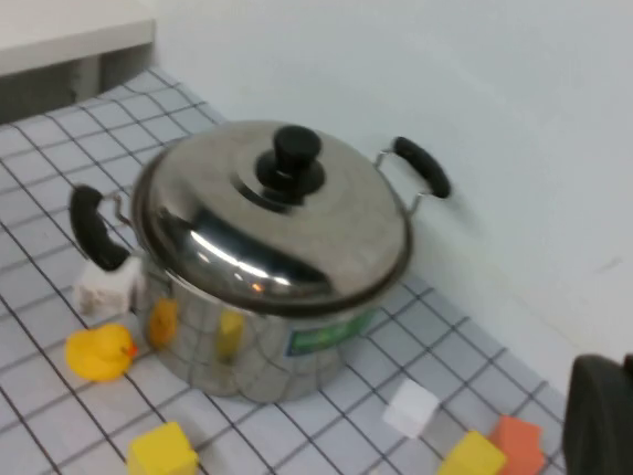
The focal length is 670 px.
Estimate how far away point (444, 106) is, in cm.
62.8
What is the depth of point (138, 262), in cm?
59.4
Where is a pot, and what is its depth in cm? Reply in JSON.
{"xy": [273, 234], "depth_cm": 47.0}
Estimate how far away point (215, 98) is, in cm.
85.3
